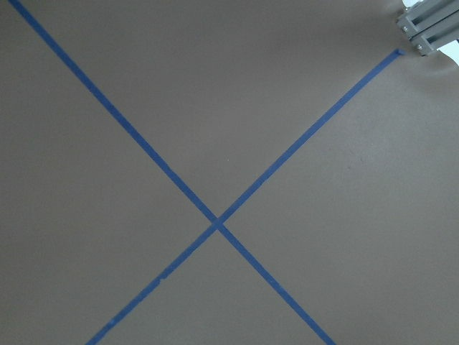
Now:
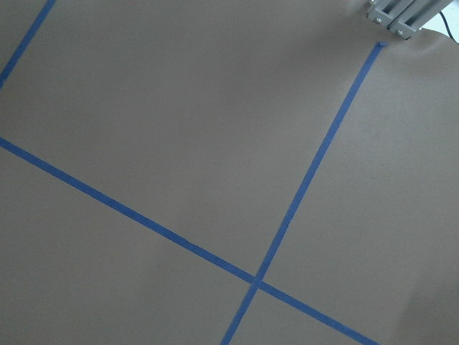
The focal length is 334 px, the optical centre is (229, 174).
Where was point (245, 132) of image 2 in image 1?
[252, 88]
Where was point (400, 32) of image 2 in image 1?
[419, 47]
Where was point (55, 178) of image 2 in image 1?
[64, 68]
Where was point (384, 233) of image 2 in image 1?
[342, 219]
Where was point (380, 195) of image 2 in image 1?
[350, 185]
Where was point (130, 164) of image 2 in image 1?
[138, 80]
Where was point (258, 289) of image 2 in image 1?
[217, 230]
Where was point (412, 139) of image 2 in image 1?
[395, 145]
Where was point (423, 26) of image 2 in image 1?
[440, 49]
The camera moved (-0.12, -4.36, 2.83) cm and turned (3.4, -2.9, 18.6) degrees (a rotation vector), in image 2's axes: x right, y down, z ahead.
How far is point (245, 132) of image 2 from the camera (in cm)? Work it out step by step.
In image 1: (252, 88)
Lens distortion: small
Without the rotation = (252, 88) rotated by (-3.4, 2.9, -18.6) degrees = (243, 103)
Parallax in y = 103 - 132 = -29 px
Pixels from centre = 103 - 174 = -71 px
Depth = (focal length × move down - pixels from centre × move ahead) / parallax = (334 × (-4.36) - (-71) × 2.83) / (-29) = (-1456.24 - (-200.93)) / (-29) = -1255.31 / (-29) = 43.3 cm
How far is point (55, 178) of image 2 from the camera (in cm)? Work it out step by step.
In image 1: (64, 68)
Lens distortion: small
Without the rotation = (64, 68) rotated by (-3.4, 2.9, -18.6) degrees = (65, 144)
Parallax in y = 144 - 178 = -34 px
Pixels from centre = 144 - 174 = -30 px
Depth = (focal length × move down - pixels from centre × move ahead) / parallax = (334 × (-4.36) - (-30) × 2.83) / (-34) = (-1456.24 - (-84.9)) / (-34) = -1371.34 / (-34) = 40.3 cm
